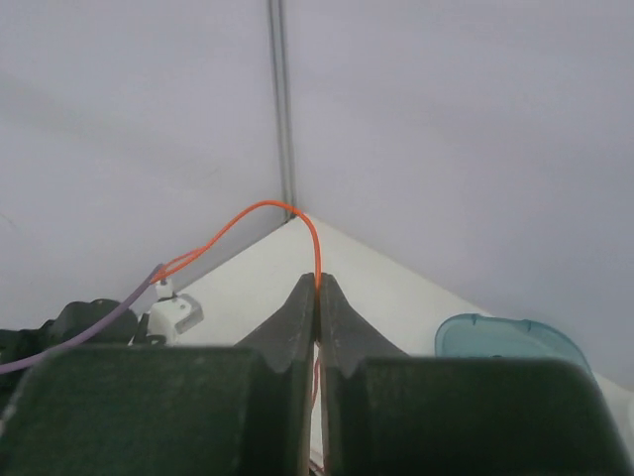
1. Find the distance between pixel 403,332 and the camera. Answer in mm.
~799 mm
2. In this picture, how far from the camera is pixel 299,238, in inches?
~41.0 in
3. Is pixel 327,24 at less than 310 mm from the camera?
no
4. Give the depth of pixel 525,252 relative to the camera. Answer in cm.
~70.7 cm
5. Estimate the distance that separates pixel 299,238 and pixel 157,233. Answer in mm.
~362 mm
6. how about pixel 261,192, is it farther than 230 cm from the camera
no
